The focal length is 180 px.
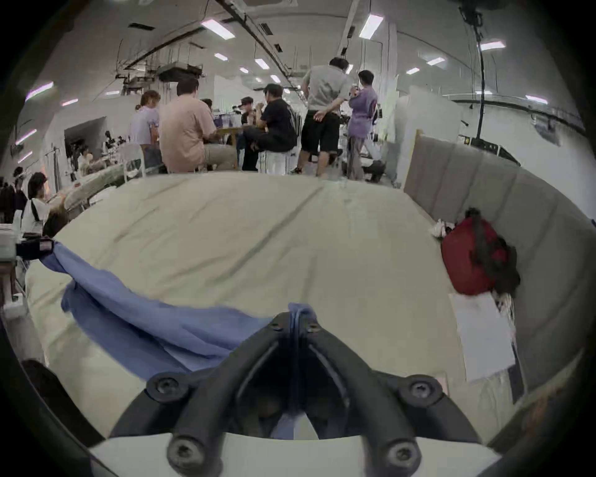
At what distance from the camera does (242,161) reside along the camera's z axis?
6.531ft

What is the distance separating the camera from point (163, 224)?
45.7 centimetres

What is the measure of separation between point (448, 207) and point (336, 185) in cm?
52.3

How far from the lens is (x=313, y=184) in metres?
0.799

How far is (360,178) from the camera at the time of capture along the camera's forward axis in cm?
234.2

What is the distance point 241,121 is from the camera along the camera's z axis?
1.555m

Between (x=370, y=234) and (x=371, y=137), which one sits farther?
(x=371, y=137)

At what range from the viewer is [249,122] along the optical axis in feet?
5.582

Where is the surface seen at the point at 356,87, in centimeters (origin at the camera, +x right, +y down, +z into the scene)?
(72.9, -189.5, 159.9)

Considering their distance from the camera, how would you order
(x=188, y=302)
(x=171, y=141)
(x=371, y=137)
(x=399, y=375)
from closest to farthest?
(x=399, y=375)
(x=188, y=302)
(x=171, y=141)
(x=371, y=137)

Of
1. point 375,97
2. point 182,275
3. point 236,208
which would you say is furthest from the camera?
point 375,97

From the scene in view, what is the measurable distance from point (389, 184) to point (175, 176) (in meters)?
2.972

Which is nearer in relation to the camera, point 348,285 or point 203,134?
point 348,285

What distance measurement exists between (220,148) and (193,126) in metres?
0.357

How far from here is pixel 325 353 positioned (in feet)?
0.224

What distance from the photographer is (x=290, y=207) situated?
0.584 m

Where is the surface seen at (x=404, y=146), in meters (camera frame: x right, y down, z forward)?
(1.716, -1.477, 2.252)

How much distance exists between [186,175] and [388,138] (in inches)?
129.18

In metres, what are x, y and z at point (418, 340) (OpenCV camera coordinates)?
(0.210, 0.176, 0.227)

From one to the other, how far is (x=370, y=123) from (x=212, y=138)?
6.330 ft

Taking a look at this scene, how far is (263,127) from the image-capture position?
1646mm

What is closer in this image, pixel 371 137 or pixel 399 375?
pixel 399 375

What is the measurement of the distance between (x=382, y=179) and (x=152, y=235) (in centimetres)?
327.8
